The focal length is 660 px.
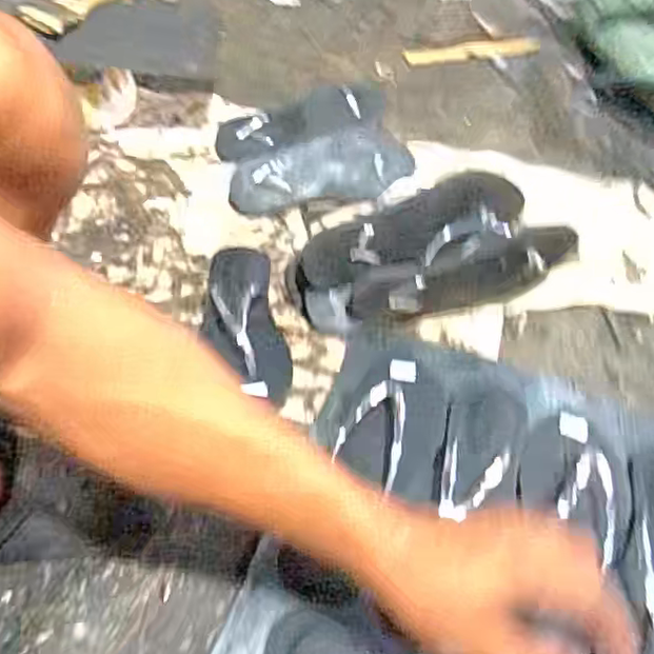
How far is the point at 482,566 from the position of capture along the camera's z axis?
0.37 meters

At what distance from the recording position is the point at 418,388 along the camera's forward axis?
0.65 meters

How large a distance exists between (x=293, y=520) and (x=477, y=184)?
1.475 ft

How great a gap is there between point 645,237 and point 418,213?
0.34 m

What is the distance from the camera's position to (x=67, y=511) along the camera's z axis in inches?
20.99

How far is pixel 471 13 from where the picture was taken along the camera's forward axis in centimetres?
126.4

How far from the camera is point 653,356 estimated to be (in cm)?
71.5

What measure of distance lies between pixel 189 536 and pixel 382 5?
1159 millimetres

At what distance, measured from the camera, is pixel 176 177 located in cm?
88.7

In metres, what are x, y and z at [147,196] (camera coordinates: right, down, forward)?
(-0.238, -0.174, 0.863)

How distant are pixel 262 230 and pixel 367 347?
0.753ft

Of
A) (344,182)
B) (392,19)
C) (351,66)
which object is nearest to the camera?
(344,182)

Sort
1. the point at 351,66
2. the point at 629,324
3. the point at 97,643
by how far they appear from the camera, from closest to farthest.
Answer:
the point at 97,643, the point at 629,324, the point at 351,66

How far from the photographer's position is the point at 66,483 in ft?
1.77

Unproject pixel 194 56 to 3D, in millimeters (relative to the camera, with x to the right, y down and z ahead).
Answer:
(-176, -358, 849)

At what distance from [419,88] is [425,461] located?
2.194 ft

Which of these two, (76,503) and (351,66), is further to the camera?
(351,66)

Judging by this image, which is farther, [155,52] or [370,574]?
[155,52]

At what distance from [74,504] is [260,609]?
6.71 inches

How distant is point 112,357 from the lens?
0.30 meters

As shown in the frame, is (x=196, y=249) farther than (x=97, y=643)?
Yes

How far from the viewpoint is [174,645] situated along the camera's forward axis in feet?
1.71

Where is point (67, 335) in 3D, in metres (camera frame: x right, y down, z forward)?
(-0.116, 0.003, 0.293)
